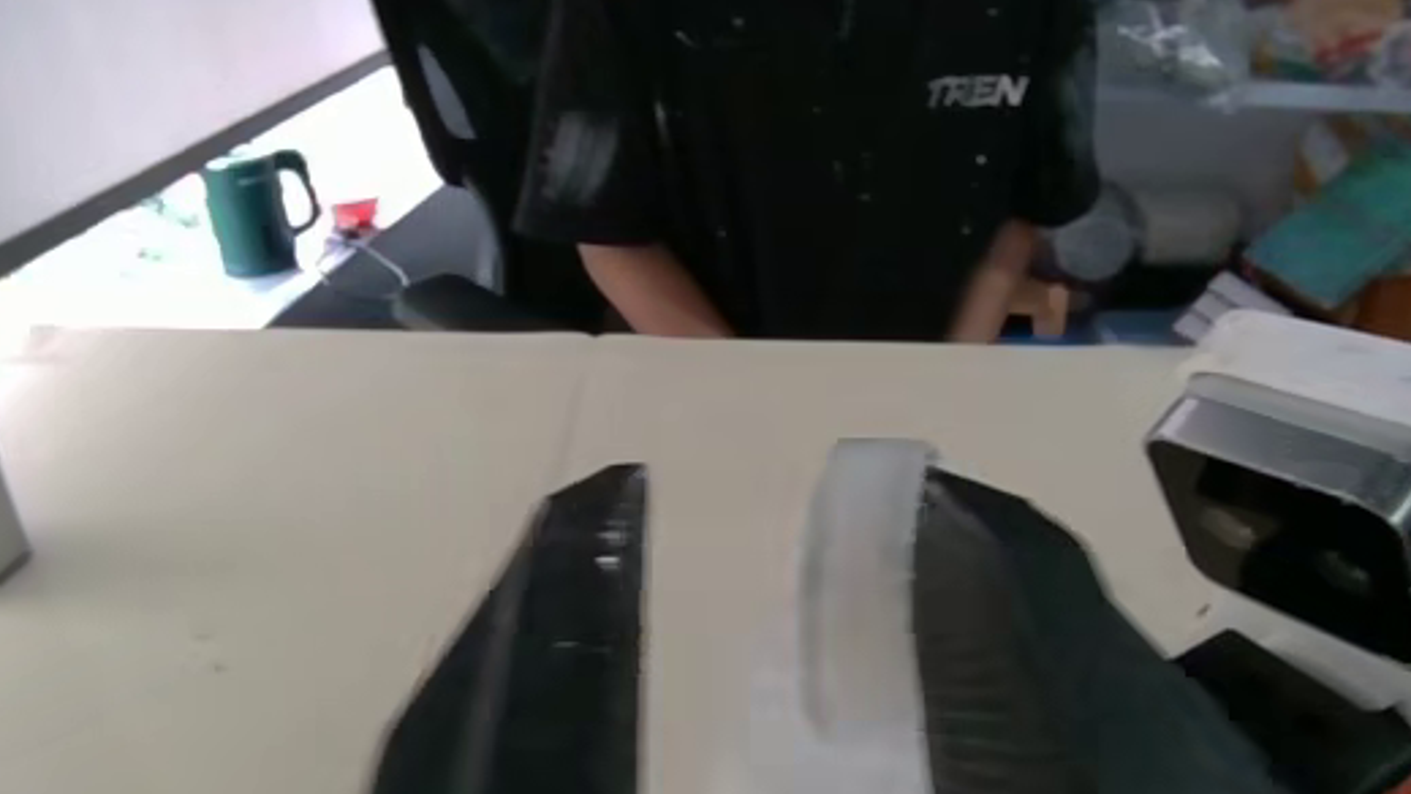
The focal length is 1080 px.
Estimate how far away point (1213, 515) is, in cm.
17.0
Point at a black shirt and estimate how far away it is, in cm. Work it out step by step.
Position in the image: (814, 33)
Edges: (542, 74), (1091, 74)
Span in the image = 1091 − 542 = 549 px
Physical span ≈ 45.3 cm
Distance = focal length × physical span / span in the image = 1080 × 45.3 / 549 = 89.1 cm
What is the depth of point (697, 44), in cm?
84.1
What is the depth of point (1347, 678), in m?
0.177
